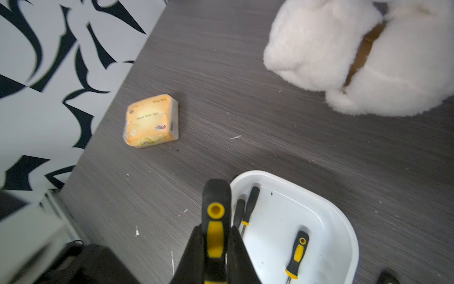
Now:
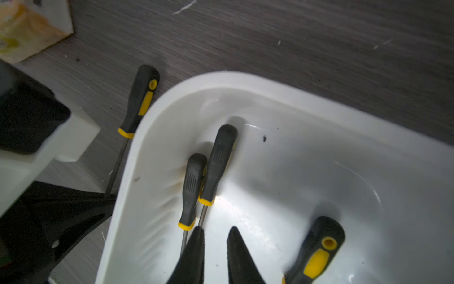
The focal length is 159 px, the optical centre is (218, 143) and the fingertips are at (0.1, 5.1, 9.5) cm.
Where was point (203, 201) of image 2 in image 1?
[244, 222]
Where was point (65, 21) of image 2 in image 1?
[176, 134]
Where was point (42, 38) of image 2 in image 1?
[164, 140]
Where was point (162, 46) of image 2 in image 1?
[224, 150]
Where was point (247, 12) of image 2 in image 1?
[262, 143]
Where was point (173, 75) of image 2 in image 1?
[228, 162]
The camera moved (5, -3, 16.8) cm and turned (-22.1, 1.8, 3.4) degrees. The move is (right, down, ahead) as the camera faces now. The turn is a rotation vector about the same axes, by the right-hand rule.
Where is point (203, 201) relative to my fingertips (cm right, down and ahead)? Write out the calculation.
Same point in image 1: (244, 222)
Lens distortion: small, but non-square pixels can throw off triangulation
Depth by eye ≈ 12.5 cm
Right of the camera ≈ -1.2 cm
Down from the camera ≈ 4.3 cm
From the fingertips = (right, down, depth) - fingertips = (-1.2, 4.3, 12.5) - (0.1, 5.1, 9.5) = (-1.3, -0.8, 3.0) cm
Would the fingertips close on that exact spot? no
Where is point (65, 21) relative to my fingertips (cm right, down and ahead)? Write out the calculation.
Same point in image 1: (176, 134)
Lens distortion: small
Without the rotation = (176, 134) rotated by (22.1, -1.8, -3.4) degrees = (163, 70)
Shift in x = 163 - 65 = 98 px
Pixels from centre = 163 - 218 = -55 px
Depth = (focal length × move right - pixels from centre × move ahead) / shift = (159 × 5 - (-55) × 16.8) / 98 = (795 - (-924)) / 98 = 1719 / 98 = 17.5 cm
Right of the camera ≈ -16.9 cm
Down from the camera ≈ -12.5 cm
From the fingertips = (right, down, depth) - fingertips = (-16.9, -12.5, 17.5) - (0.1, 5.1, 9.5) = (-17.0, -17.6, 8.0) cm
Would the fingertips close on that exact spot? no
